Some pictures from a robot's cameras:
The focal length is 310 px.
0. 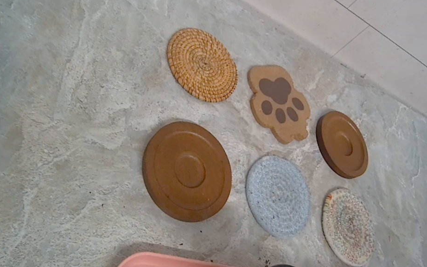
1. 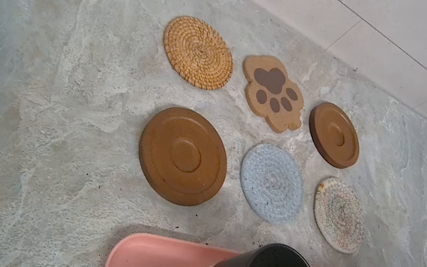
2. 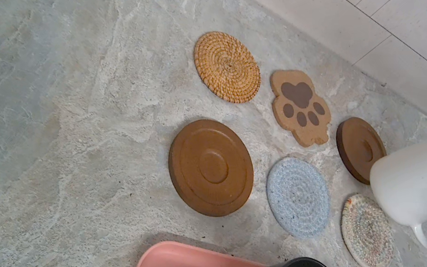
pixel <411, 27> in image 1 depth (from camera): 61.4 cm.
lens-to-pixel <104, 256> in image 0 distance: 28.0 cm.
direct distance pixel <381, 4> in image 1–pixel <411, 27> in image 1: 8.5 cm.
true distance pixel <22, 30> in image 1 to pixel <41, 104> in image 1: 7.8 cm.
